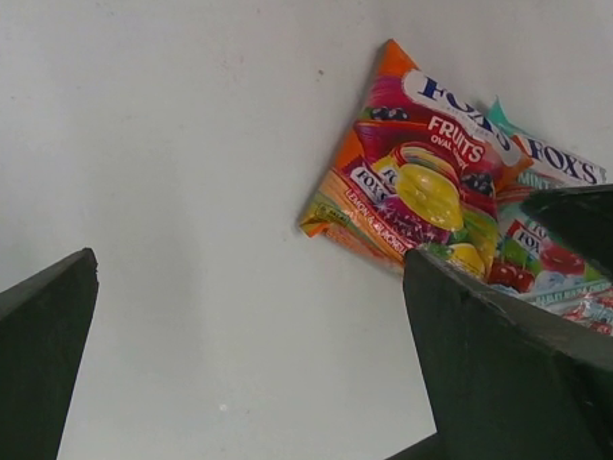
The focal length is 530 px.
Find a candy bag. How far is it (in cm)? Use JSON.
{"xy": [421, 163], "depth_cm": 32.9}
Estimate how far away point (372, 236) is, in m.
0.318
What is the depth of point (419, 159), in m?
0.329
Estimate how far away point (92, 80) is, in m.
0.281
